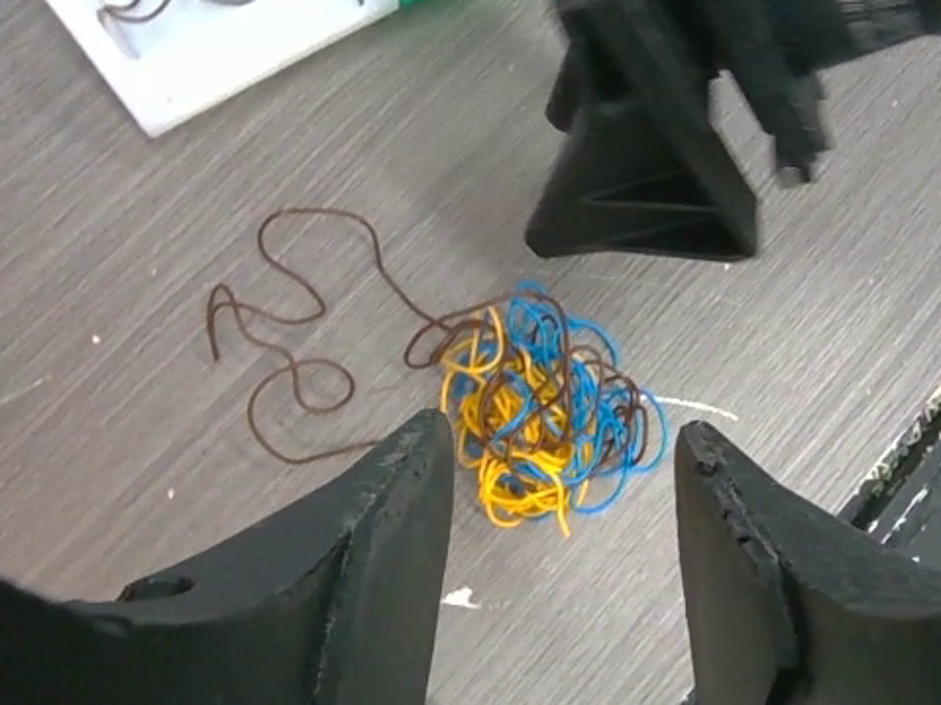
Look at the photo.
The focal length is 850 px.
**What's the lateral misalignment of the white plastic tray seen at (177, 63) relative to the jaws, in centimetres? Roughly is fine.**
Best guess: 16 cm left.

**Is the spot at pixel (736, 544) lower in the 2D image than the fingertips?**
Yes.

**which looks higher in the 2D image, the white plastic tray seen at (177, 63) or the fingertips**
The white plastic tray seen at (177, 63) is higher in the 2D image.

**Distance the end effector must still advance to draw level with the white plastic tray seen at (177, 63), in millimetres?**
216 mm more.

